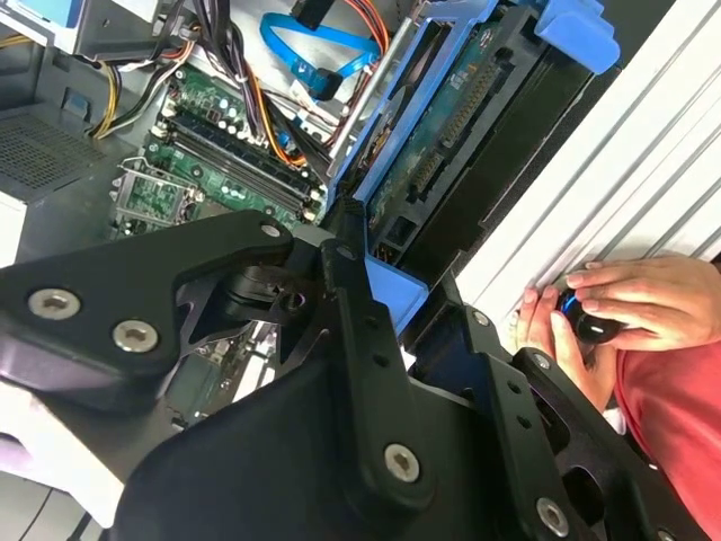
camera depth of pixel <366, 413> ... 0.067 m
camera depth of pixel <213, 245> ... 0.093 m
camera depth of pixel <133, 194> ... 0.428 m
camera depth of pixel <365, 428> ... 0.065 m
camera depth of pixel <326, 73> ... 0.214 m
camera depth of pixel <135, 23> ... 0.285 m
